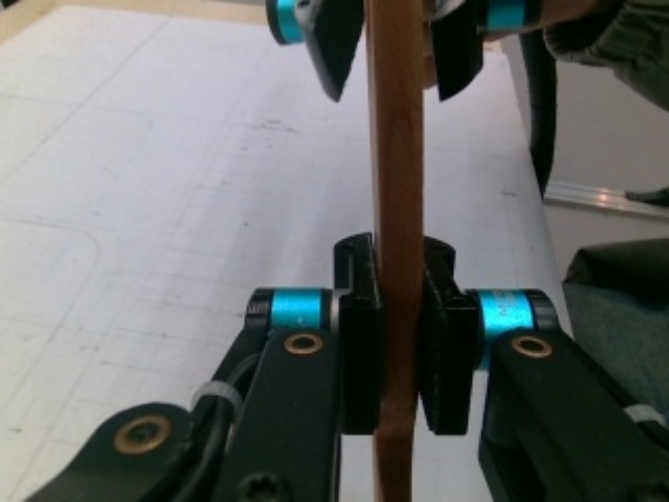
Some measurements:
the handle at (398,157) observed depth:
77 millimeters
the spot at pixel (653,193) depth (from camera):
1301 millimeters
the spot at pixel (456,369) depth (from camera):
80 millimeters
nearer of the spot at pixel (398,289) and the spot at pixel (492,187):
the spot at pixel (398,289)
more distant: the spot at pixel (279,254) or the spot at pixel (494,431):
the spot at pixel (279,254)
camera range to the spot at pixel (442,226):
302 millimeters
